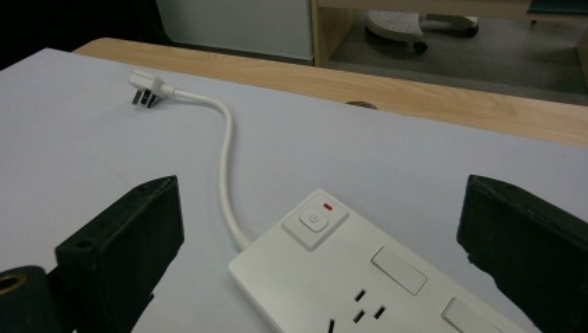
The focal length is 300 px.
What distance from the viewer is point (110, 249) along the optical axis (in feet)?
0.200

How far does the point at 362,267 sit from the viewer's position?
17.5 centimetres

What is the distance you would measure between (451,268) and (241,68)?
1.216ft

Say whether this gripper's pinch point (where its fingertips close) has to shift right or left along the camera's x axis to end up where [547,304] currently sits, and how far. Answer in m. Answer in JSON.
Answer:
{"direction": "right", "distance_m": 0.048}

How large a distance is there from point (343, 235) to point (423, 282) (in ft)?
0.169

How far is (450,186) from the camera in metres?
0.237

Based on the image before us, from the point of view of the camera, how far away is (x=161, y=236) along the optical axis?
0.080 meters

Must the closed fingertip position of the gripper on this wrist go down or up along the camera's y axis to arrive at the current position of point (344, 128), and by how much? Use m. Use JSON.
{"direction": "up", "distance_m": 0.044}

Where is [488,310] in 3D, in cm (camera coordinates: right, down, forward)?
(9.9, 7.3, 15.2)

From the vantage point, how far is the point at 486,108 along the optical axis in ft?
1.078

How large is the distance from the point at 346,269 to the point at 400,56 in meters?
1.698

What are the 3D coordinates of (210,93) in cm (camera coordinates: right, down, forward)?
(-10.0, -8.7, 36.2)

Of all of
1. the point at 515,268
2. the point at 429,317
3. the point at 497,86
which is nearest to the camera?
the point at 515,268

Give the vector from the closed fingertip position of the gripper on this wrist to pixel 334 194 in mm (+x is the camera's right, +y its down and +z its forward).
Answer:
(24, 16, 130)

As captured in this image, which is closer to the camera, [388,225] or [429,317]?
[429,317]

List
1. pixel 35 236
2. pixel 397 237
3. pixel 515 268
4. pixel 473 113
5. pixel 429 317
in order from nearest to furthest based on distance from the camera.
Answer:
pixel 515 268, pixel 429 317, pixel 397 237, pixel 35 236, pixel 473 113

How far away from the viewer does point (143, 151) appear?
0.303 meters

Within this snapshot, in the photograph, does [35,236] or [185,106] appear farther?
[185,106]

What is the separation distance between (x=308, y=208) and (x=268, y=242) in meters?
0.035

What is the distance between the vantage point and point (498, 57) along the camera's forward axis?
154.2 centimetres

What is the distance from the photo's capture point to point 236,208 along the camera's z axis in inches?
9.54

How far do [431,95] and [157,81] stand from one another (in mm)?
319

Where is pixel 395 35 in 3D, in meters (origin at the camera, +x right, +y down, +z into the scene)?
(0.546, -0.697, 1.599)

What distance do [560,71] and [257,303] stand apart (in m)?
1.863

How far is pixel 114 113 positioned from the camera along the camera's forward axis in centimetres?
35.8

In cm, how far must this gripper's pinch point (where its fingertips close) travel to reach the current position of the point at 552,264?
6.9

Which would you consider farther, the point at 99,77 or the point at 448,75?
the point at 448,75
